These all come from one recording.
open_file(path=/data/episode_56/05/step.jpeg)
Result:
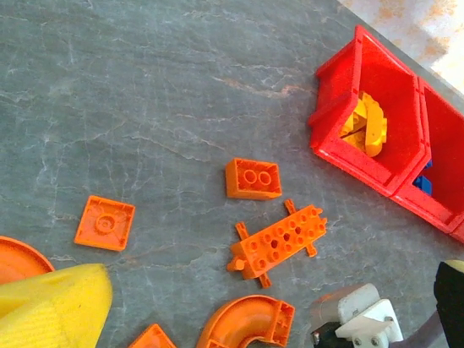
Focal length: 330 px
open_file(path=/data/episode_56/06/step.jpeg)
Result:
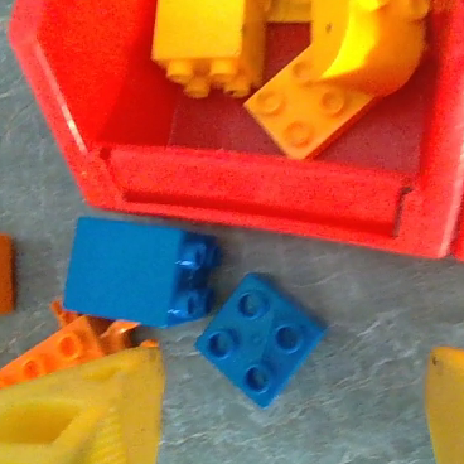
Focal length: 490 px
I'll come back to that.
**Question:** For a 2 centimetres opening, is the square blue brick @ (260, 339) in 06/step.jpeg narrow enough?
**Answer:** No

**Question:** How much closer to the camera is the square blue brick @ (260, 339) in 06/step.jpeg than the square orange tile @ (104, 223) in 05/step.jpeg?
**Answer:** 7.1 centimetres

